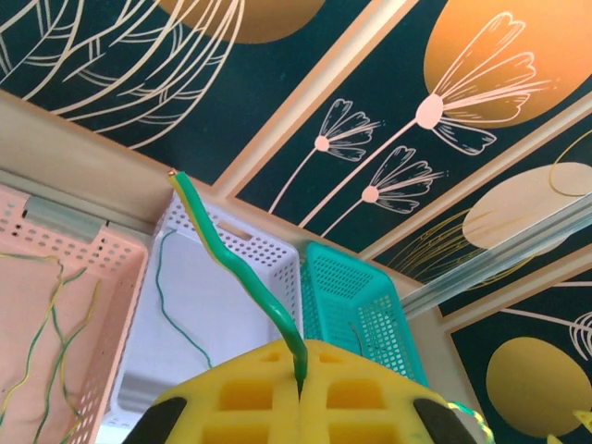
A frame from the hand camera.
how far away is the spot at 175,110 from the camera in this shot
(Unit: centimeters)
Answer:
Roughly 47.6 centimeters.
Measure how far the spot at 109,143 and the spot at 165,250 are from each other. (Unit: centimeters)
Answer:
Looks like 18.2 centimeters.
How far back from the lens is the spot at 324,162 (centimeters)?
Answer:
I'd say 57.2 centimeters.
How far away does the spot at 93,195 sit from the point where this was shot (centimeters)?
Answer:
Close to 56.6 centimeters.
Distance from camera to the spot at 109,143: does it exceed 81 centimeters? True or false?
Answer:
False
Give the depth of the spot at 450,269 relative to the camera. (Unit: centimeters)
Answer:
Approximately 86.9 centimeters.
